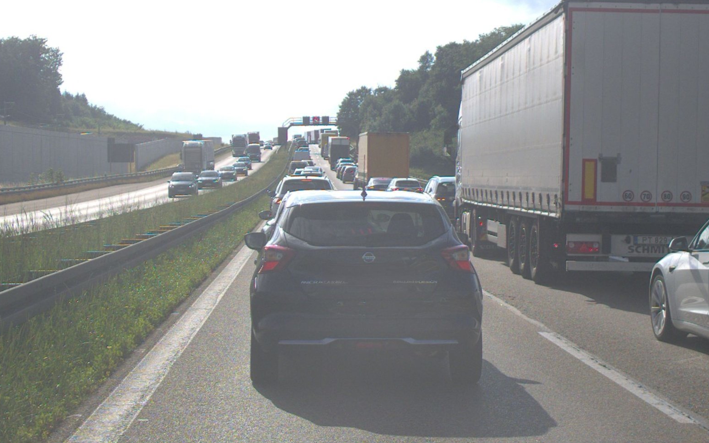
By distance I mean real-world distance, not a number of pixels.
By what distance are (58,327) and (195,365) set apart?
6.84 feet

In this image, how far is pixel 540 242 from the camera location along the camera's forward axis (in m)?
25.3

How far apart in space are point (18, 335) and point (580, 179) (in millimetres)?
11096

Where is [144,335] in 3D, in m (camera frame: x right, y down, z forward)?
(-2.00, 1.07, 14.81)

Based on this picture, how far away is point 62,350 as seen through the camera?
37.3ft

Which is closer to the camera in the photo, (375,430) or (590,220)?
(375,430)

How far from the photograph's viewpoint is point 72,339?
11.4 meters

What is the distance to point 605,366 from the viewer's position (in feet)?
43.2

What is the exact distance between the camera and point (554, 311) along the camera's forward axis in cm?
1891

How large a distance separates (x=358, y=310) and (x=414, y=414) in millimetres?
1065

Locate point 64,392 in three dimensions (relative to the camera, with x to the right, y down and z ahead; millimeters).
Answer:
(-1907, 1114, 10238)

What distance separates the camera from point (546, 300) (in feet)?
66.9

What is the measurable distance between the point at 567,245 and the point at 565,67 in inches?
96.2

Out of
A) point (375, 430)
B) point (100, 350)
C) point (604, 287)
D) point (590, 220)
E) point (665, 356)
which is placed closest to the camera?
point (375, 430)

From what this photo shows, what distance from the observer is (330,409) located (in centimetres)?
1057

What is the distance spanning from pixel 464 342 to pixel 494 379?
1.34 feet

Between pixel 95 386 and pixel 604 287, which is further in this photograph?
pixel 604 287

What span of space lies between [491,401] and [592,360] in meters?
2.75

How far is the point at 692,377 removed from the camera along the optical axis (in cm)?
1252

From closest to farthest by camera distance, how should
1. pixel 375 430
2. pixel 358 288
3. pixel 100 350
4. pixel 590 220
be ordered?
pixel 375 430, pixel 358 288, pixel 100 350, pixel 590 220

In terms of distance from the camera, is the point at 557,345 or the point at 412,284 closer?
the point at 412,284

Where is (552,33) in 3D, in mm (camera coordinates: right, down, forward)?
(2932, -2774, 23208)

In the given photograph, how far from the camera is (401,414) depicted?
1040 cm
